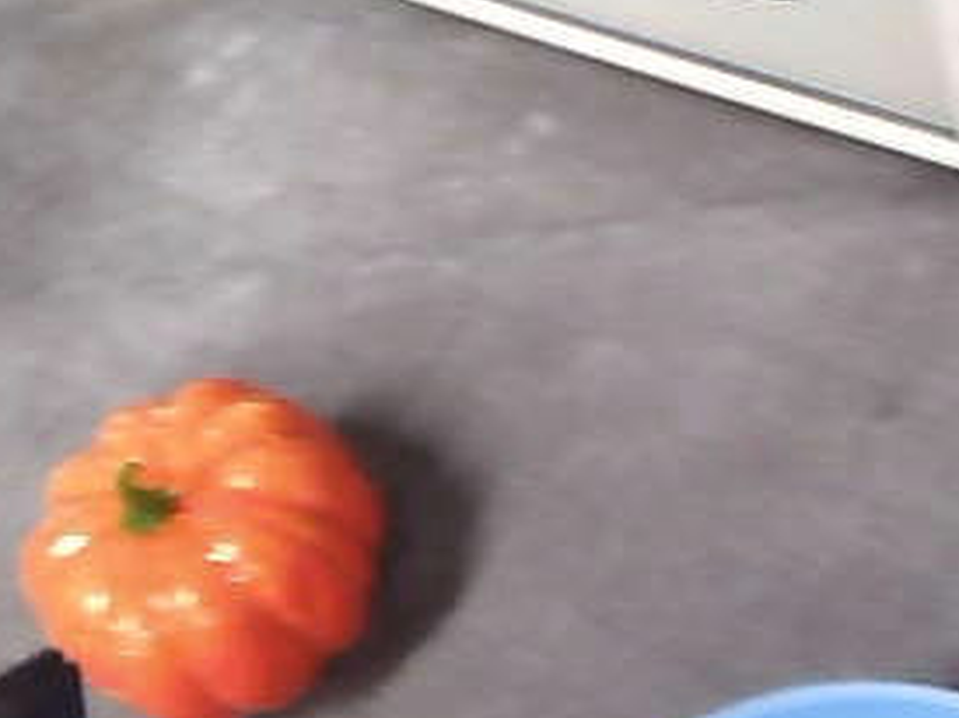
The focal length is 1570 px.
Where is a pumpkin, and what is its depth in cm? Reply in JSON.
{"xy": [201, 548], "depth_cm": 35.8}
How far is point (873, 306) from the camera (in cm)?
39.4
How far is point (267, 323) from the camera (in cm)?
45.7
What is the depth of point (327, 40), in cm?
51.4
